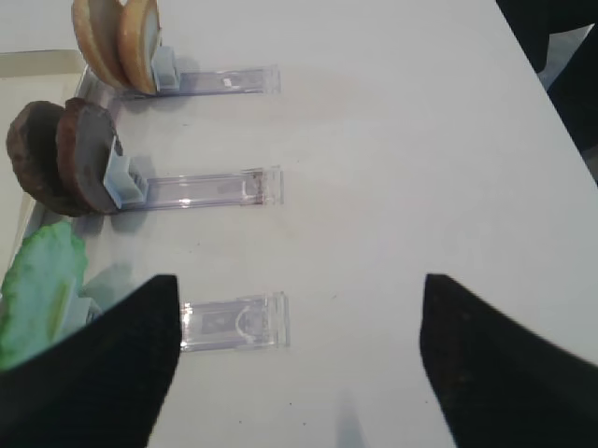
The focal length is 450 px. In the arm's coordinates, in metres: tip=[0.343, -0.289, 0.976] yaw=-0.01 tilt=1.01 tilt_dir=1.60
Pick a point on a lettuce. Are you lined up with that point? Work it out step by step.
Lettuce: at (43, 289)
Where the gripper would land if it went straight down: (314, 438)
Error right in the image ≈ -0.146 m
Error up in the image ≈ 0.062 m
Image right, in the arm's axes = (cos(yaw), sin(yaw)) = (cos(-0.01), sin(-0.01)) = (1.000, -0.010)
Image up, in the arm's axes = (-sin(yaw), cos(yaw)) = (0.010, 1.000)
Move = error right · image right + error up · image up = -0.146 · (1.000, -0.010) + 0.062 · (0.010, 1.000) = (-0.145, 0.063) m
New position = tip + move = (0.343, -0.289) + (-0.145, 0.063) = (0.198, -0.226) m
Distance to move = √((-0.145)² + 0.063²) = 0.158 m
Lined up (within 0.02 m)? 0.158 ≥ 0.02, so no
